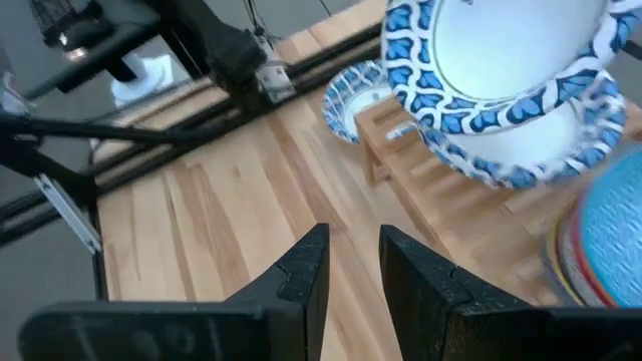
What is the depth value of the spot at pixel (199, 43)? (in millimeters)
518 millimeters, roughly.
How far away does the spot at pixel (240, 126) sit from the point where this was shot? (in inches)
The depth is 25 inches.
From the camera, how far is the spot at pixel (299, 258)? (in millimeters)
Looks like 79 millimeters.
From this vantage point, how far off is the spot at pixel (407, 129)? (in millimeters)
Looks like 381 millimeters.
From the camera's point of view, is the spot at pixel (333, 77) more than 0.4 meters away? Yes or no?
Yes.
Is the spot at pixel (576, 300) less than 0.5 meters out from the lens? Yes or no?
Yes.
